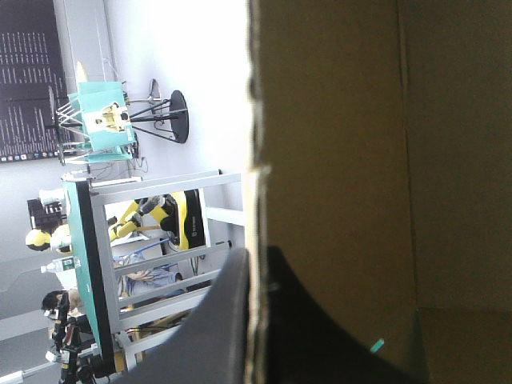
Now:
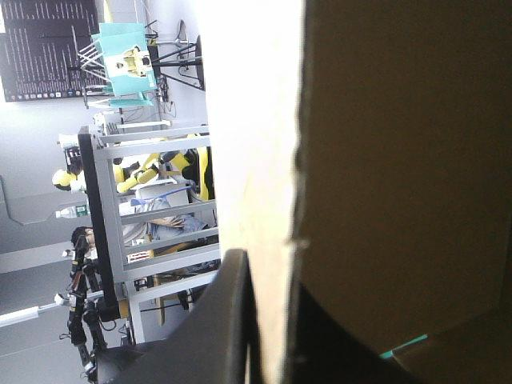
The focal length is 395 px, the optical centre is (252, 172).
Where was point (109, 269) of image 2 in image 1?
[106, 318]
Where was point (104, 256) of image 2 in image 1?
[101, 304]
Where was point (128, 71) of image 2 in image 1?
[107, 126]
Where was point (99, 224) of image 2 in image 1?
[96, 270]
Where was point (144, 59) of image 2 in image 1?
[122, 115]
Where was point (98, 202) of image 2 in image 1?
[95, 246]
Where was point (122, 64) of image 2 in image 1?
[100, 120]
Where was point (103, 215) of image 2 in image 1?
[100, 261]
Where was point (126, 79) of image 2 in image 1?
[105, 134]
